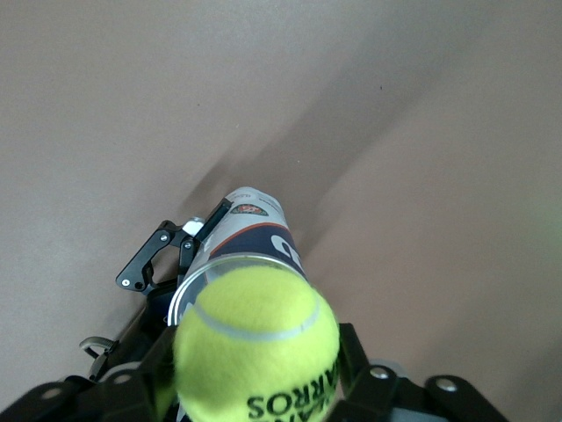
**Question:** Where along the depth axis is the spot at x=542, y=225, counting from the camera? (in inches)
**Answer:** Depth: 17.2 in.

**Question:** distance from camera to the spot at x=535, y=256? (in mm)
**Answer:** Roughly 450 mm from the viewpoint.

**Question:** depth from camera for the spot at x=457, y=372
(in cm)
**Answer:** The camera is 49.4 cm from the spot at x=457, y=372.

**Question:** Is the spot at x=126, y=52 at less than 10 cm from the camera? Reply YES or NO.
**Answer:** NO

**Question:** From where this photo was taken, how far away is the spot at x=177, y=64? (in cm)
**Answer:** 31.5 cm, roughly.

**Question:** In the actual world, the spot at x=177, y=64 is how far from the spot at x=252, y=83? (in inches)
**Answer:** Roughly 2.8 in.

